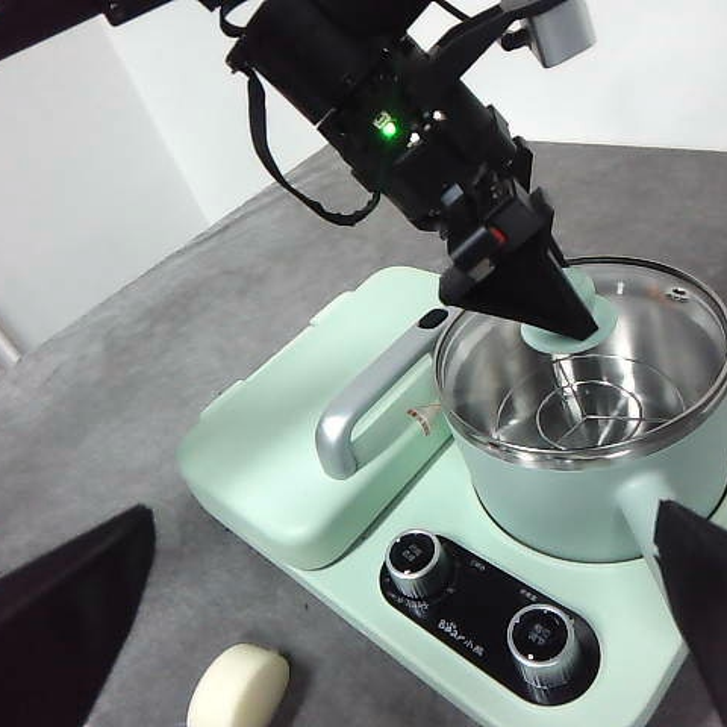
1. Along the gripper's axis, how far is the pot @ <591, 485> ahead of the jaws?
179 mm.
2. Is the pot @ <591, 485> to the gripper's left or to its right?
Right.
